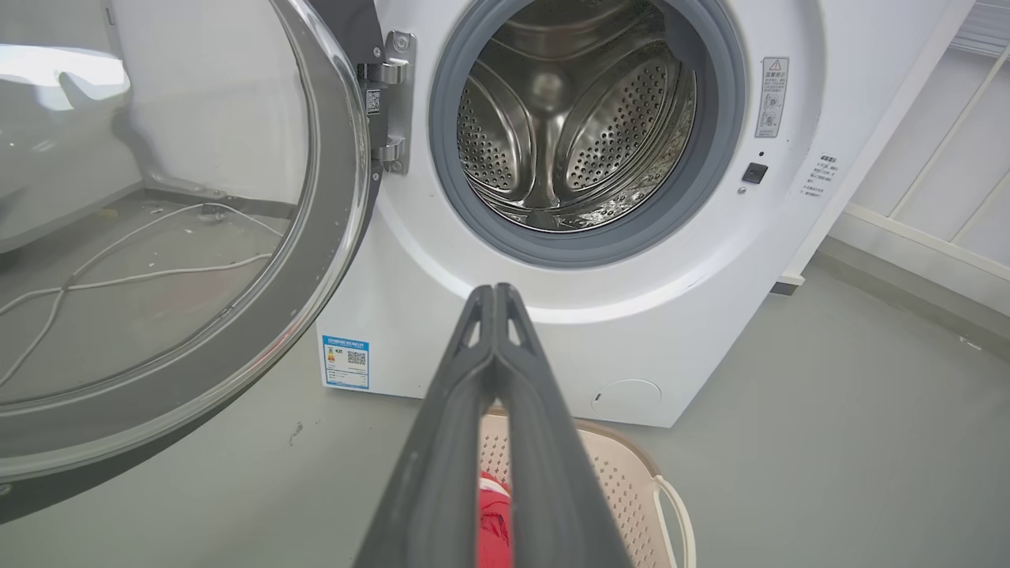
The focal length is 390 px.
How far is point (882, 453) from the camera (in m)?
0.753
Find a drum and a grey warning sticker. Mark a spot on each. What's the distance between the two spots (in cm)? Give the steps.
Drum: pixel (567, 126), depth ≈ 78.6 cm
Grey warning sticker: pixel (772, 95), depth ≈ 39.7 cm
Gap across the image ≈ 18.8 cm
Depth gap = 78.6 - 39.7 = 38.9 cm
Distance = √(gap across the image² + depth gap²) = √(18.8² + 38.9²) = 43.2 cm
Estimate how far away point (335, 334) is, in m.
0.563
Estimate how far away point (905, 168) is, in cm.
143.0
